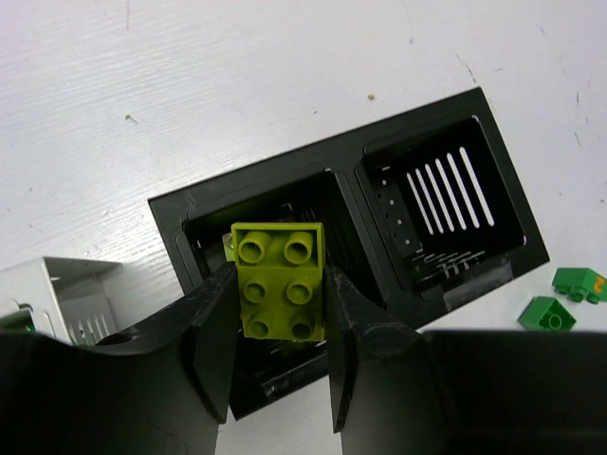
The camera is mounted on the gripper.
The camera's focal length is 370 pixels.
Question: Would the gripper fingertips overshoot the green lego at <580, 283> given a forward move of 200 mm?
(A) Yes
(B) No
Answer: A

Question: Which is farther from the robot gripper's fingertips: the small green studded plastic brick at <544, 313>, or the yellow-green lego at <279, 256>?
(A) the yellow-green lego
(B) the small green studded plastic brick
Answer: B

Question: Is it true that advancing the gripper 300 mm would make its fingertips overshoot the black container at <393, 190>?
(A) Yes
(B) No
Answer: A

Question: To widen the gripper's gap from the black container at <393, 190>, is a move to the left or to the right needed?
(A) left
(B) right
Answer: A

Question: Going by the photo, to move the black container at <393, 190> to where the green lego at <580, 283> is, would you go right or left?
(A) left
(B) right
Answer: B

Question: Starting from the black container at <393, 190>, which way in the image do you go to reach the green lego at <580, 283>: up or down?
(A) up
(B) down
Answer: B

